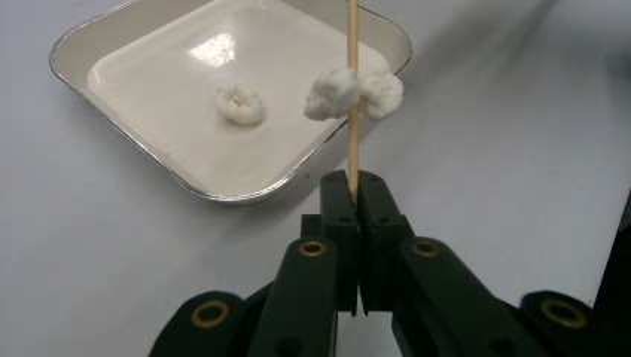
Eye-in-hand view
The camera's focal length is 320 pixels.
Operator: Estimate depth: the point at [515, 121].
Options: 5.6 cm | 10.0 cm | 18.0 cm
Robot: 18.0 cm
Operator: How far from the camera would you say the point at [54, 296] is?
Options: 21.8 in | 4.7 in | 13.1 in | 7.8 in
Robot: 4.7 in
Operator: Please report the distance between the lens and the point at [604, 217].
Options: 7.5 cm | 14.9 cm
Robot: 14.9 cm
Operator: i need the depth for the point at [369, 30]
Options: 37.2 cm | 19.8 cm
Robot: 19.8 cm
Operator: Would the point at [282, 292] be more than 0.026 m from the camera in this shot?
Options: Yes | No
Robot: Yes
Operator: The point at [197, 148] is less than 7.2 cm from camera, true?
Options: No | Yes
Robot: No
